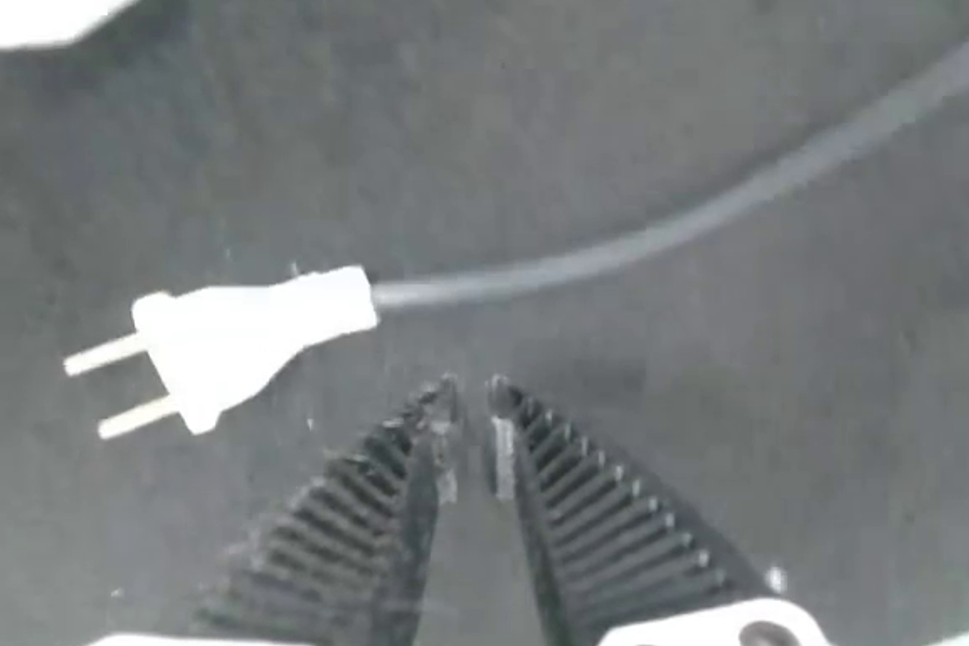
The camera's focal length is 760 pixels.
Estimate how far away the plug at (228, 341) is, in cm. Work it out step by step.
Actual size: about 2.3 cm
Edge pixels: (195, 289), (260, 391)
Apparent size = sqrt((260 - 195)^2 + (391 - 289)^2) = 121 px
Depth = focal length * actual size / apparent size = 760 * 2.3 / 121 = 14.4 cm
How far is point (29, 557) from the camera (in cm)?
15.8
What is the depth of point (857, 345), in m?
0.153
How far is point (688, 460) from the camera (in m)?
0.161
